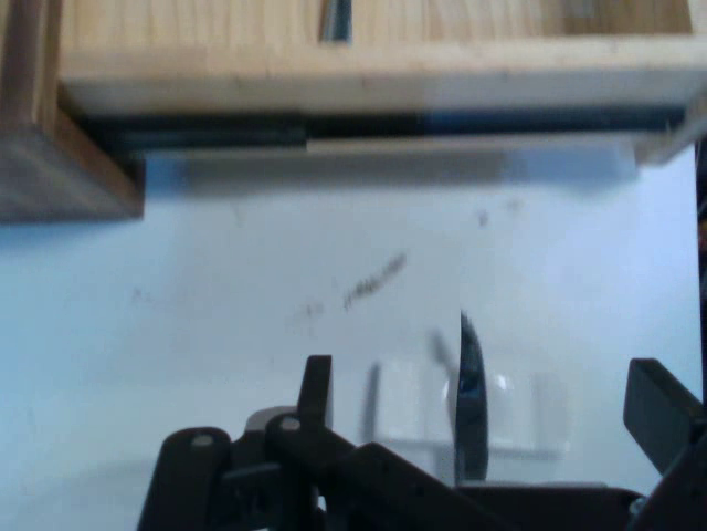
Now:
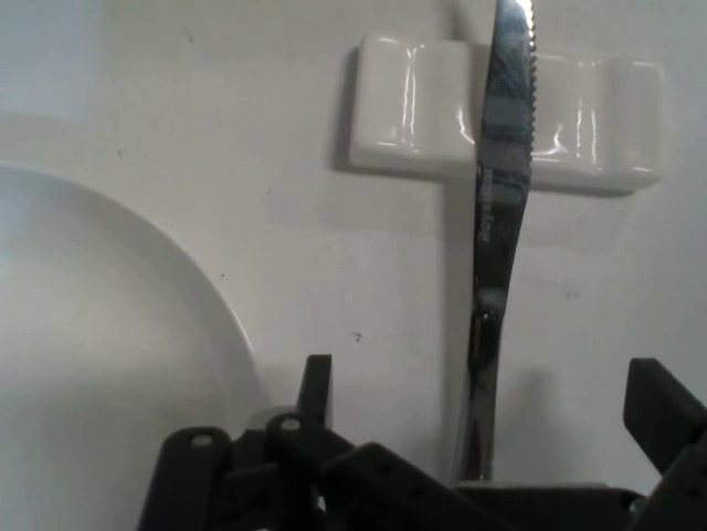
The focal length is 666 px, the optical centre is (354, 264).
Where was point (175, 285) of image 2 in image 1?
out of view
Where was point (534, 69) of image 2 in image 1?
[486, 384]
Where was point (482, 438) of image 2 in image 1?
out of view
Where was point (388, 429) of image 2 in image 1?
out of view
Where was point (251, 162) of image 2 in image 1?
hidden
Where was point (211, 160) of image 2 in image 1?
hidden
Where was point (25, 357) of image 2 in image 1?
out of view
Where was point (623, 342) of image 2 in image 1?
out of view
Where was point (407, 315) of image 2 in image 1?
out of view
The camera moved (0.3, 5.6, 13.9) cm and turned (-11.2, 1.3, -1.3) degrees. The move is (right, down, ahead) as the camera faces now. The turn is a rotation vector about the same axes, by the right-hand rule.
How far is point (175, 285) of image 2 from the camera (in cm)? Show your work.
In image 1: out of view, so can't triangulate
Estimated depth ≈ 20.7 cm
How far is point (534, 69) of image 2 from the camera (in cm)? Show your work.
In image 1: (486, 384)
Lens distortion: small
Corrected for the turn = (486, 384) rotated by (11.2, -1.3, 1.3) degrees = (467, 255)
Shift in y = 255 − 69 = 186 px
Pixels from centre = 255 − 264 = -9 px
Depth = (focal length × move down − pixels from centre × move ahead) ÷ shift = (666 × 5.6 − (-9) × 13.9) ÷ 186 = (3729.6 − (-125.1)) ÷ 186 = 3854.7 ÷ 186 = 20.7 cm
